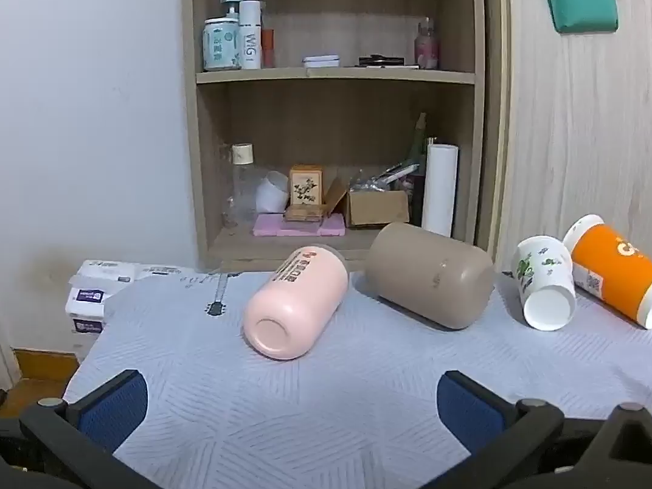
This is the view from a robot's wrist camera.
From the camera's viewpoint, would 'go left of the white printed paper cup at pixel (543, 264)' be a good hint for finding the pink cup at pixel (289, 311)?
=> yes
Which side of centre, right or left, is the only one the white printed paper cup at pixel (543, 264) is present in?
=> right
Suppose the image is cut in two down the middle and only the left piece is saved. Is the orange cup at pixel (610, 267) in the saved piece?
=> no
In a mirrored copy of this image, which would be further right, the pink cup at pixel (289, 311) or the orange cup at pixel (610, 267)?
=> the pink cup
